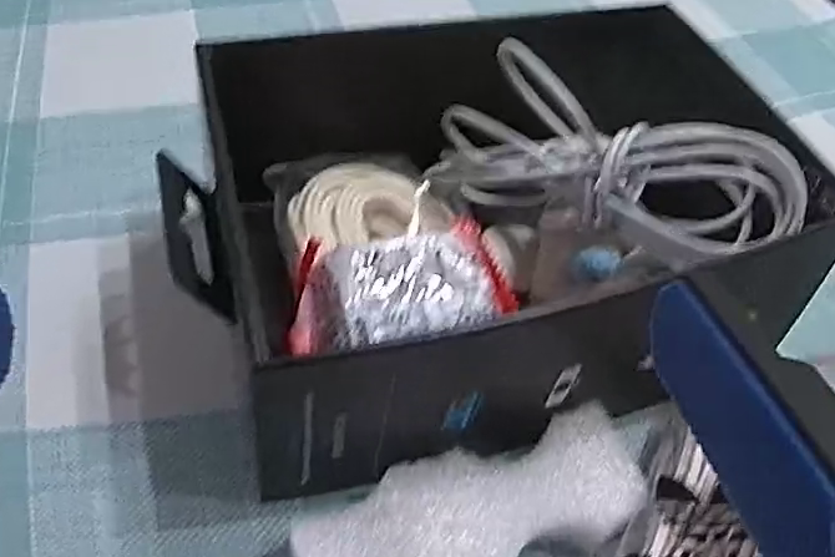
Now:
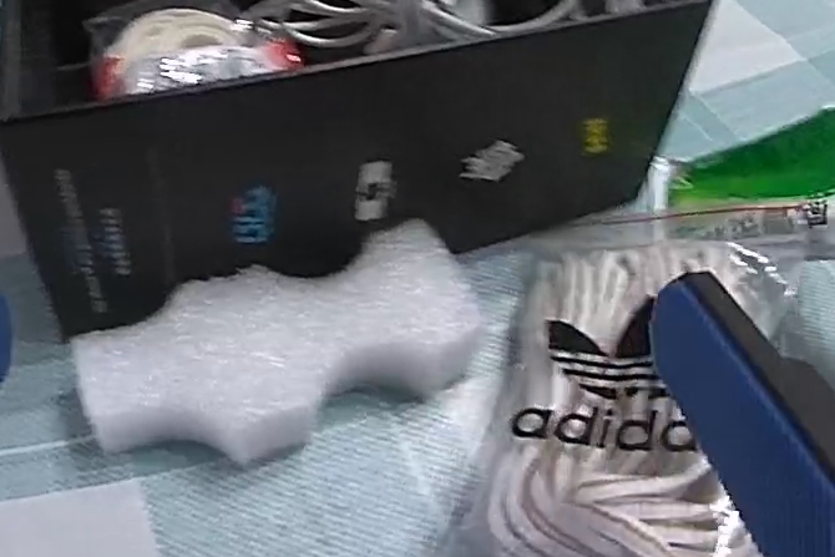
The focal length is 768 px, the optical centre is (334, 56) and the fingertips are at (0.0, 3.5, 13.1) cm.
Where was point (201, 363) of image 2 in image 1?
[410, 542]
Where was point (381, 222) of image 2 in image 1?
[564, 406]
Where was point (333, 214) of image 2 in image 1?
[525, 404]
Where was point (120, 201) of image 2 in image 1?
[348, 409]
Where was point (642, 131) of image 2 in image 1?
[783, 315]
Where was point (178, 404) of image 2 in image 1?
out of view
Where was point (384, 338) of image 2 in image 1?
[565, 516]
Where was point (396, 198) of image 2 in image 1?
[579, 387]
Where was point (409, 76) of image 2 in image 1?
[607, 308]
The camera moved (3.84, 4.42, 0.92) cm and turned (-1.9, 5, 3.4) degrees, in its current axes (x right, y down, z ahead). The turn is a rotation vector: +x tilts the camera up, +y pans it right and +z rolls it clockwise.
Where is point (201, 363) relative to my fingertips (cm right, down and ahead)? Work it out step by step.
Same point in image 1: (410, 542)
Lens distortion: too large to triangulate
Depth by eye: about 14.9 cm
Right of the camera: about -2.8 cm
Down from the camera: about 6.4 cm
From the fingertips = (right, down, depth) - fingertips = (-2.8, 6.4, 14.9) - (0.0, 3.5, 13.1) = (-2.8, 2.9, 1.8) cm
Would closing now pinch that exact spot? no
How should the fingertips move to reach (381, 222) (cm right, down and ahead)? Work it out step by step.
Same point in image 1: (564, 406)
Lens distortion: too large to triangulate
Depth by eye: about 18.3 cm
Right of the camera = (x - centre x) * depth / focal length = (381 - 334) * 18.3 / 768 = 1.1 cm
Down from the camera = (y - centre y) * depth / focal length = (222 - 56) * 18.3 / 768 = 4.0 cm
From the fingertips = (right, down, depth) - fingertips = (1.1, 4.0, 18.3) - (0.0, 3.5, 13.1) = (1.1, 0.5, 5.2) cm
Would closing now pinch that exact spot? no
